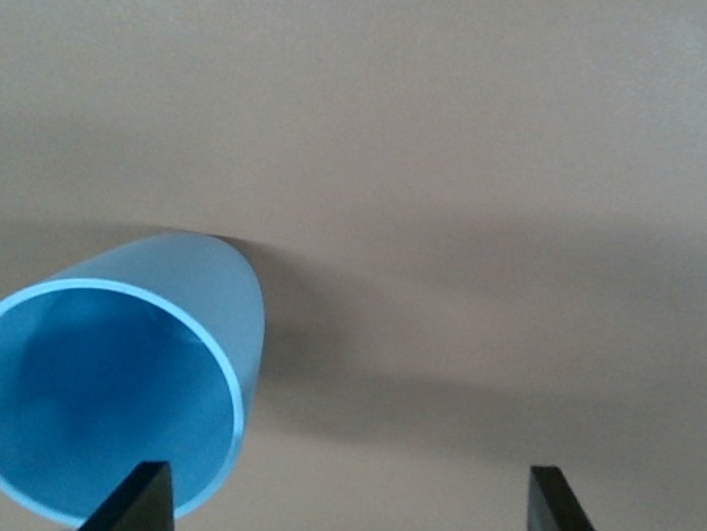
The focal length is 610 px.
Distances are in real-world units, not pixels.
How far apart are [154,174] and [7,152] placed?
0.198 feet

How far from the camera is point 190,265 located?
0.676ft

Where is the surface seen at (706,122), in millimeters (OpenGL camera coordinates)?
(147, 59, -241)

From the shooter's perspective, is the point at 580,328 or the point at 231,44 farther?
the point at 580,328

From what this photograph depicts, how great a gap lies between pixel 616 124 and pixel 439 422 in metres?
0.154

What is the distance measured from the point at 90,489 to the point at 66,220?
120 millimetres

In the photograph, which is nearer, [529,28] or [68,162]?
[529,28]

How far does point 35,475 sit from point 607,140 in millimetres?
238

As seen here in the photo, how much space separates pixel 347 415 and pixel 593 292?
0.126m

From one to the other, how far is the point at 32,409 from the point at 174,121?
0.394 feet

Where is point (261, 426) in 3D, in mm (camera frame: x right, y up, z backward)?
(-43, -75, -287)

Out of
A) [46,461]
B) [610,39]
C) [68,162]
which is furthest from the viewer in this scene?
[68,162]

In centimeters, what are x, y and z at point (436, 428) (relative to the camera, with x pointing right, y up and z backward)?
(3.9, -7.7, -28.4)

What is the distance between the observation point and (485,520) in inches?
11.70

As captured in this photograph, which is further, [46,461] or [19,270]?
[19,270]

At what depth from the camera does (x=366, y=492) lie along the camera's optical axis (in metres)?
0.295

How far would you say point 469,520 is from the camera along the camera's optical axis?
0.297 metres

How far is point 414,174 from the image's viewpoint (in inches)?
9.92

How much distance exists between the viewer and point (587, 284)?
262 mm

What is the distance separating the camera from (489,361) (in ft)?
0.897

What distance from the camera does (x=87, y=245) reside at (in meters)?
0.266

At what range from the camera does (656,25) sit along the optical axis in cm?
23.1

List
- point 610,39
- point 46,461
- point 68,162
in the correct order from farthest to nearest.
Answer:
point 68,162 > point 610,39 > point 46,461
